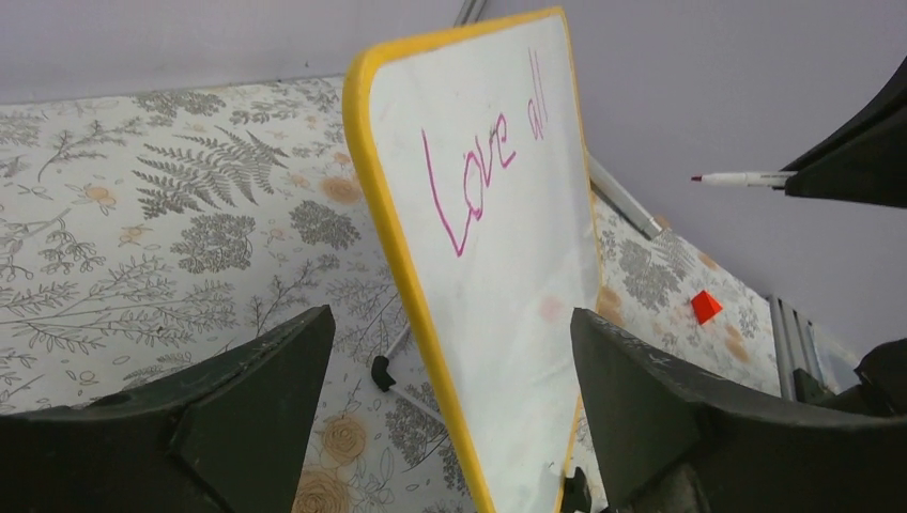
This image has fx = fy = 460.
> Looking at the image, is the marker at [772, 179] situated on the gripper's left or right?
Should be right.
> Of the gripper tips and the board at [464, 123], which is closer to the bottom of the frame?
The gripper tips are closer to the bottom edge than the board at [464, 123].
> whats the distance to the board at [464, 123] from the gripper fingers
I'd put it at 84 millimetres.
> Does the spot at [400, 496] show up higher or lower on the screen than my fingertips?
In the frame, the spot at [400, 496] appears lower than the fingertips.
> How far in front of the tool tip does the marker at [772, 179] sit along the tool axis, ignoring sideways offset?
That'd be 165 millimetres.
